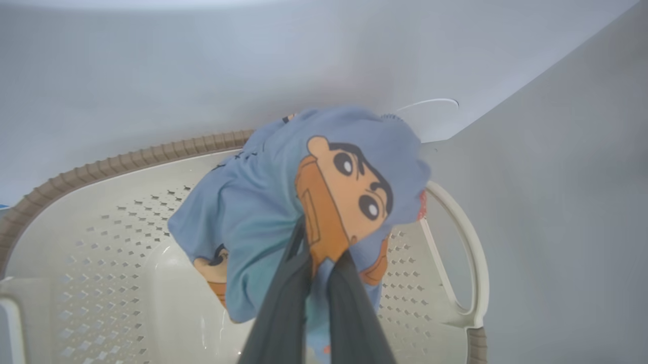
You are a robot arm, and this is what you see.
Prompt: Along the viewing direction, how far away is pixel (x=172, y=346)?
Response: Approximately 0.247 m

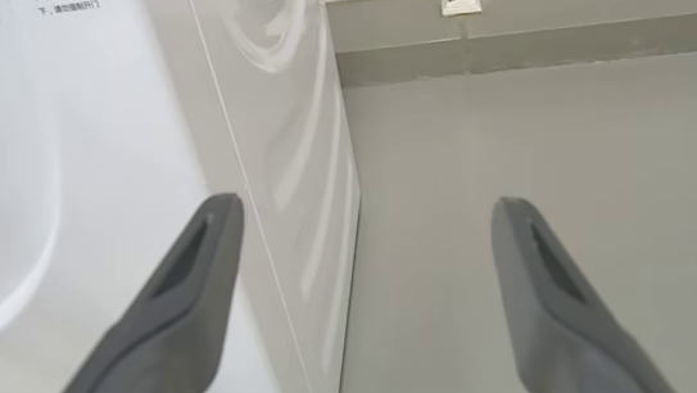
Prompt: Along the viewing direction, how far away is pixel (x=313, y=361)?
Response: Approximately 0.521 m

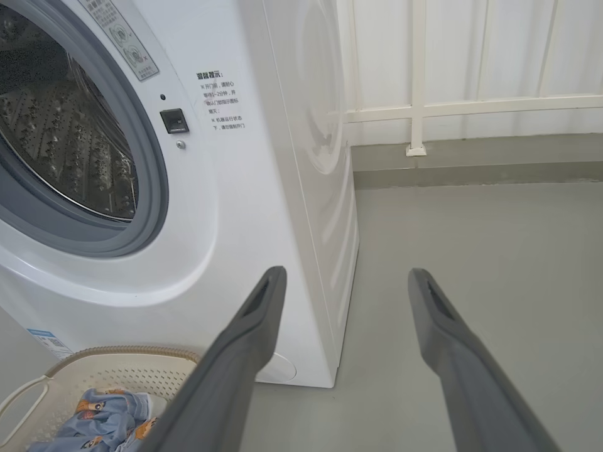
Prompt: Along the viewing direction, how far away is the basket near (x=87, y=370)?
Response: Approximately 0.528 m

